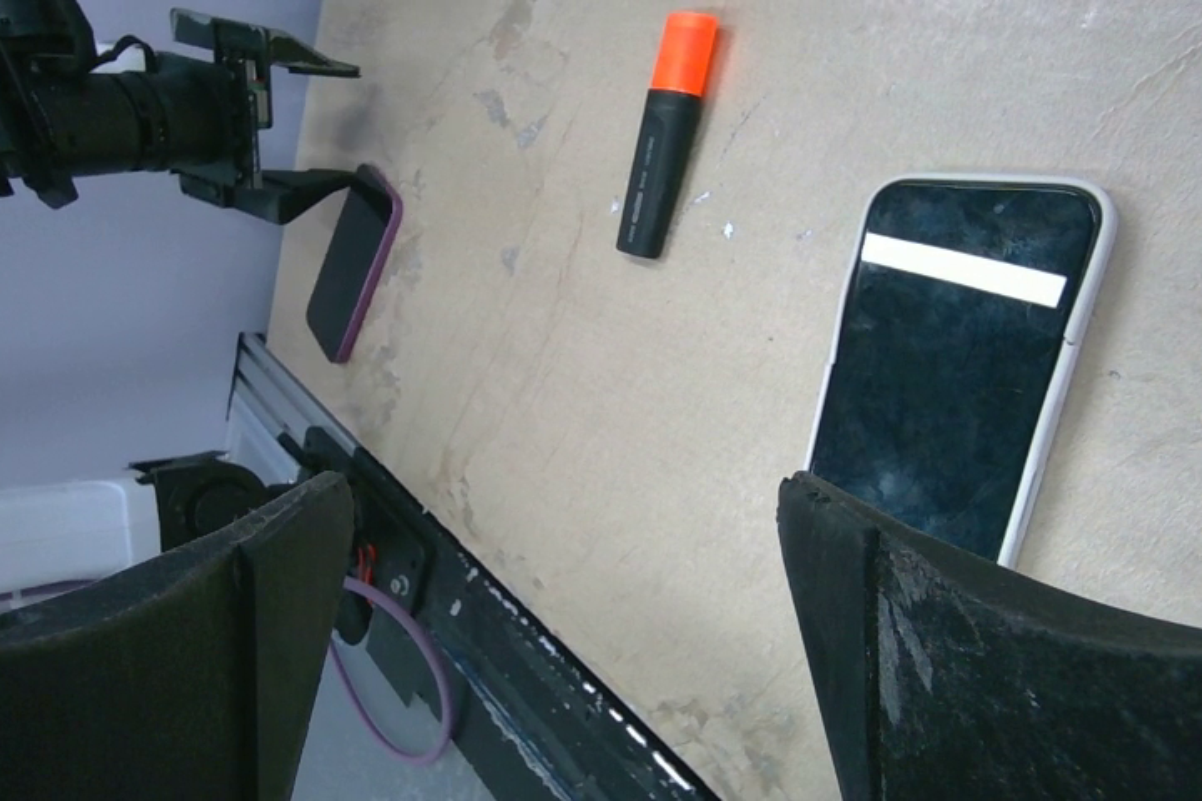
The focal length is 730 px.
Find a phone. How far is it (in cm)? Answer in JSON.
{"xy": [984, 246], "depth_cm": 22.7}
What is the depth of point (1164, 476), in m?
0.206
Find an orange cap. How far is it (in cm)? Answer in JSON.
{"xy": [690, 34], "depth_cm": 30.9}
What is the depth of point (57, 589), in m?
0.401
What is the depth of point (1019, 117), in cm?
23.2
